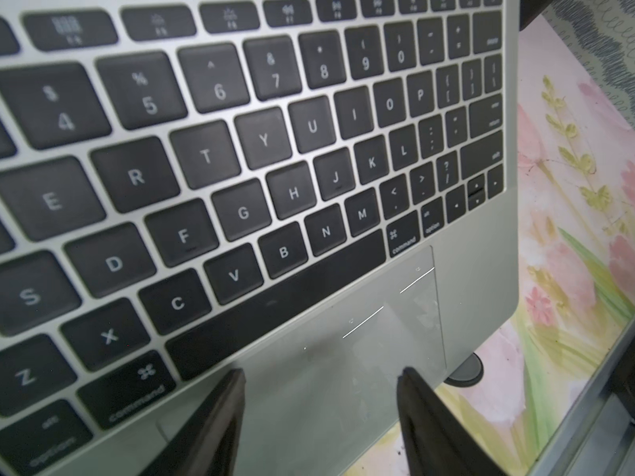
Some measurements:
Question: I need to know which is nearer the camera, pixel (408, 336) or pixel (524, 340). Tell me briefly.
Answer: In the depth comparison of pixel (408, 336) and pixel (524, 340), the closer one is pixel (408, 336).

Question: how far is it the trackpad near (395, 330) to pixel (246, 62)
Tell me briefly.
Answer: The estimated distance from pixel (246, 62) to the trackpad near (395, 330) is 127 mm.

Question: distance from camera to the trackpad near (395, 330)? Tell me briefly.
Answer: The trackpad near (395, 330) has a depth from the camera of 139 mm.

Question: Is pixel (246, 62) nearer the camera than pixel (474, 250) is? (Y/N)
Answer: Y

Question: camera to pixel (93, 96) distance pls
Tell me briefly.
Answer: Pixel (93, 96) is at a depth of 66 mm.

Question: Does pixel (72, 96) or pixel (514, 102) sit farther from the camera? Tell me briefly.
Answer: Comparing how far pixel (72, 96) and pixel (514, 102) are from the camera, the farther is pixel (514, 102).

